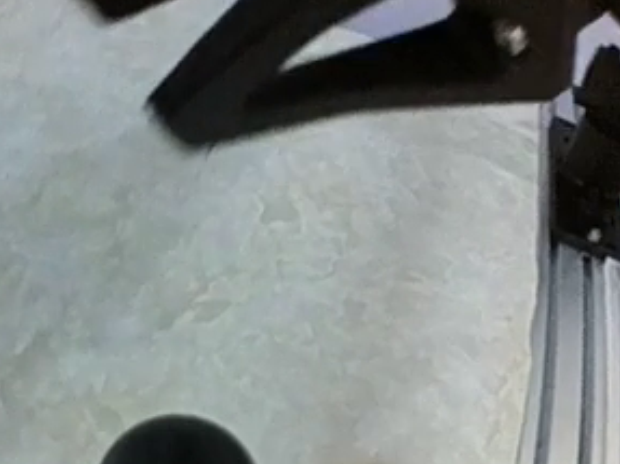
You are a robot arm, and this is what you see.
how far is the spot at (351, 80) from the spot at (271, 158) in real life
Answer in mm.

My estimate is 419 mm.

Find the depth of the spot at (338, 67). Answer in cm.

Approximately 14.0 cm.

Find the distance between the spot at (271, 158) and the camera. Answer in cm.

I'd estimate 55.6 cm.

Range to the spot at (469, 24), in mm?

Maybe 139 mm.

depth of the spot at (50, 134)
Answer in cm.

It's 52.1 cm away.

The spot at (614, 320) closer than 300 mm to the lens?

no

